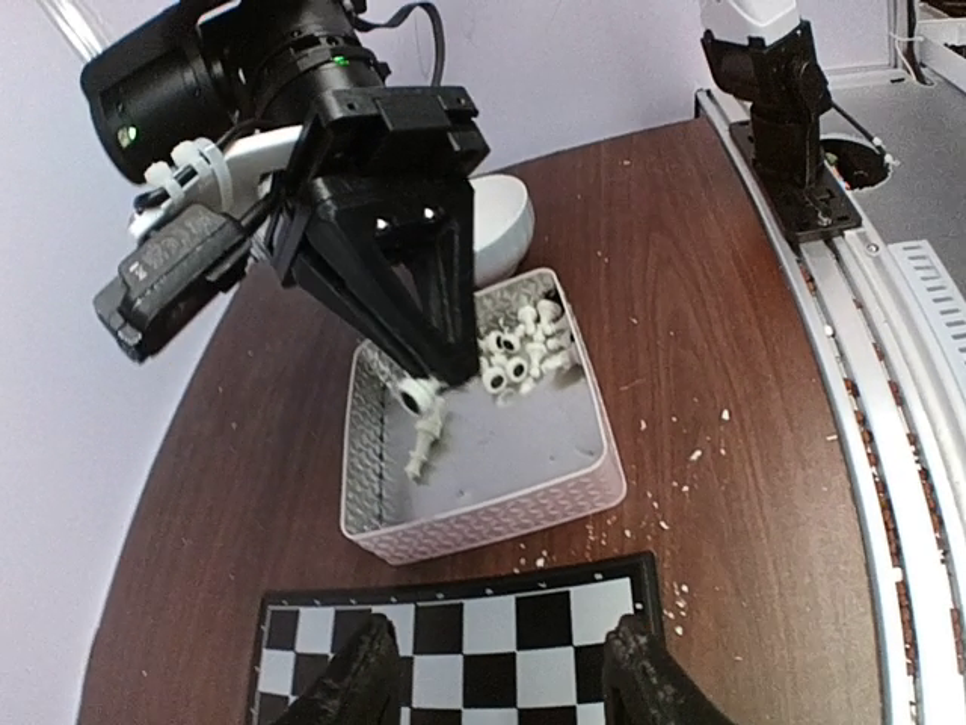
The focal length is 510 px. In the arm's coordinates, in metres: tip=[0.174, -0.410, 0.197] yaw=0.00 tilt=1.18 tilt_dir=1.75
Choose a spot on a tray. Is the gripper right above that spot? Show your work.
Tray: at (498, 506)
Where the gripper would land: (647, 695)
Gap right in the picture ≈ -0.060 m
Gap up in the picture ≈ 0.102 m
Picture right, in the arm's axes = (cos(yaw), sin(yaw)) = (cos(0.00), sin(0.00)) = (1.000, 0.000)
Picture up, in the arm's axes = (-sin(yaw), cos(yaw)) = (0.000, 1.000)
Move = gap right * picture right + gap up * picture up = -0.060 * (1.000, 0.000) + 0.102 * (0.000, 1.000) = (-0.060, 0.102) m
Target = tip + move = (0.174, -0.410) + (-0.060, 0.102) = (0.114, -0.308) m
Length of the move = sqrt((-0.060)^2 + 0.102^2) = 0.118 m
Lined up (within 0.02 m)? 0.118 >= 0.02, so no
